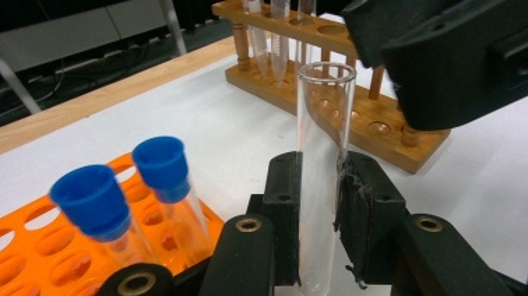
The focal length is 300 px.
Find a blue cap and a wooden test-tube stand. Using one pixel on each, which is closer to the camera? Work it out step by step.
Blue cap: at (87, 194), depth: about 8.2 cm
Wooden test-tube stand: at (383, 134), depth: about 25.8 cm
Depths: 8.2 < 25.8
Closer to the camera: blue cap
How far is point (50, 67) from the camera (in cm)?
165.7
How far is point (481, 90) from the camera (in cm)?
6.5
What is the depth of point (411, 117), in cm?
7.3
